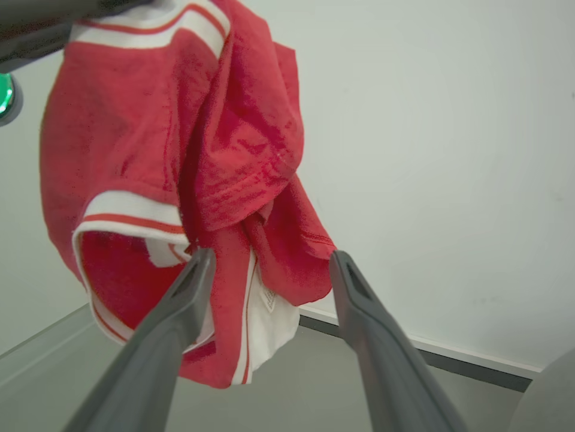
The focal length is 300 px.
How much farther away does pixel [509, 405] sit than pixel [188, 213] (cm)?
Answer: 43.9cm
Can you tell how far pixel [338, 33] is from the camera (cm)?
Answer: 55.6cm
In this picture, how far from the camera is pixel [69, 177] (cm)?
Answer: 12.5cm
Figure out whether pixel [559, 18] or pixel [481, 410] is nearer the camera.
Answer: pixel [559, 18]
Tell me how far it is between pixel [481, 410] and pixel [69, 177]. Use cm.
Answer: 79.1cm
